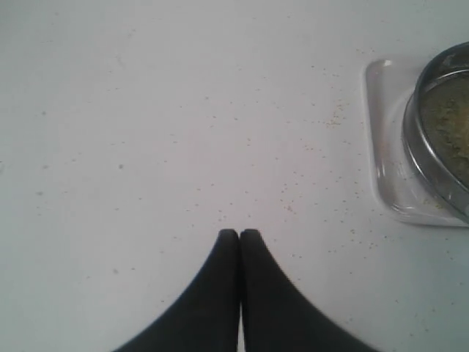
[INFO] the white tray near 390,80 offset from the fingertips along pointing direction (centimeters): 32
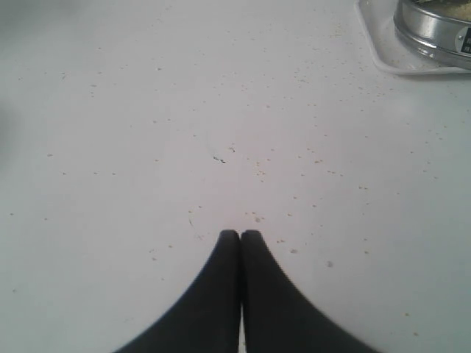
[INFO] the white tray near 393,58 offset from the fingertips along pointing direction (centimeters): 32
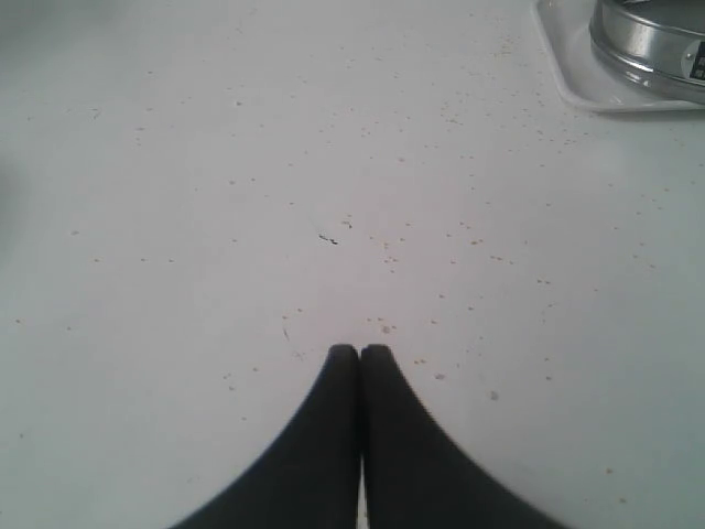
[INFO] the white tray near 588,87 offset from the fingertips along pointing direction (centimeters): 32
